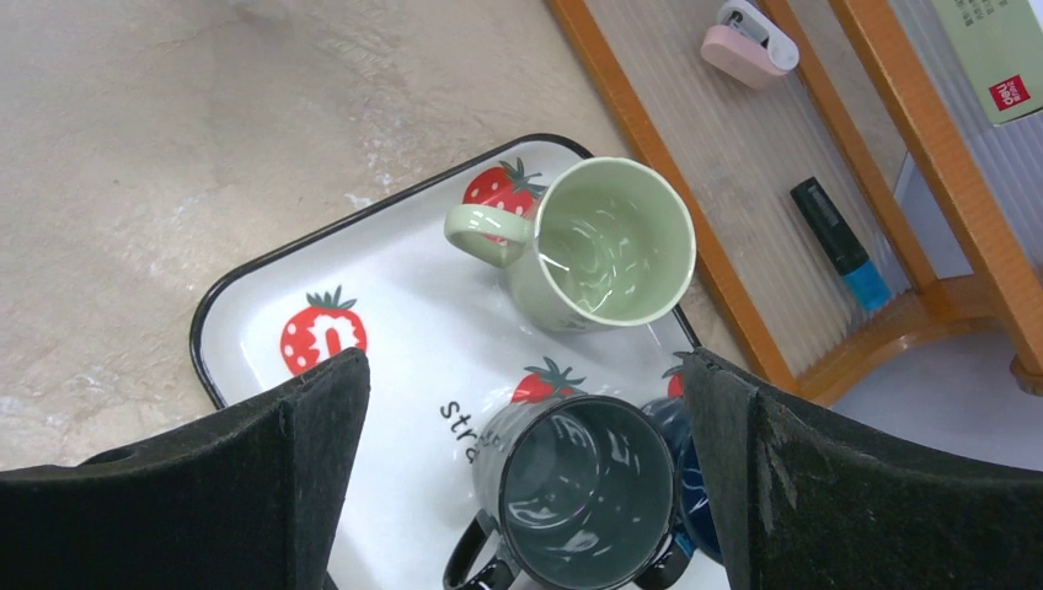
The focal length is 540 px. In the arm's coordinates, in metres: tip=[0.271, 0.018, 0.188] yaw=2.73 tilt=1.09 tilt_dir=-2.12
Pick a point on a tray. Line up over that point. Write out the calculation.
Tray: pixel (458, 353)
Spot straight below the gripper: (451, 380)
Offset right in the image ≈ 0.003 m
Offset up in the image ≈ 0.016 m
Image right, in the arm's axes = (cos(yaw), sin(yaw)) = (cos(2.73), sin(2.73)) = (-0.916, 0.400)
Image up, in the arm's axes = (-sin(yaw), cos(yaw)) = (-0.400, -0.916)
Move = offset right × image right + offset up × image up = 0.003 × (-0.916, 0.400) + 0.016 × (-0.400, -0.916) = (-0.009, -0.013) m
Target = tip + move = (0.271, 0.018) + (-0.009, -0.013) = (0.262, 0.005) m
Distance to move = √((-0.009)² + (-0.013)²) = 0.016 m
Already lined up (within 0.02 m)? 0.016 < 0.02, so yes
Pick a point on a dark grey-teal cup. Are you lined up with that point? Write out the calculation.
Dark grey-teal cup: pixel (573, 464)
Spot straight below the gripper: (451, 380)
Offset right in the image ≈ 0.075 m
Offset up in the image ≈ -0.051 m
Image right, in the arm's axes = (cos(yaw), sin(yaw)) = (cos(2.73), sin(2.73)) = (-0.916, 0.400)
Image up, in the arm's axes = (-sin(yaw), cos(yaw)) = (-0.400, -0.916)
Move = offset right × image right + offset up × image up = 0.075 × (-0.916, 0.400) + (-0.051) × (-0.400, -0.916) = (-0.048, 0.077) m
Target = tip + move = (0.271, 0.018) + (-0.048, 0.077) = (0.223, 0.095) m
Distance to move = √((-0.048)² + 0.077²) = 0.091 m
Lined up (within 0.02 m)? 0.091 ≥ 0.02, so no
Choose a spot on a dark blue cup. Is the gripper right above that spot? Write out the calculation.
Dark blue cup: pixel (668, 411)
Spot straight below the gripper: (451, 380)
Offset right in the image ≈ 0.119 m
Offset up in the image ≈ -0.019 m
Image right, in the arm's axes = (cos(yaw), sin(yaw)) = (cos(2.73), sin(2.73)) = (-0.916, 0.400)
Image up, in the arm's axes = (-sin(yaw), cos(yaw)) = (-0.400, -0.916)
Move = offset right × image right + offset up × image up = 0.119 × (-0.916, 0.400) + (-0.019) × (-0.400, -0.916) = (-0.101, 0.065) m
Target = tip + move = (0.271, 0.018) + (-0.101, 0.065) = (0.170, 0.083) m
Distance to move = √((-0.101)² + 0.065²) = 0.120 m
Lined up (within 0.02 m)? 0.120 ≥ 0.02, so no
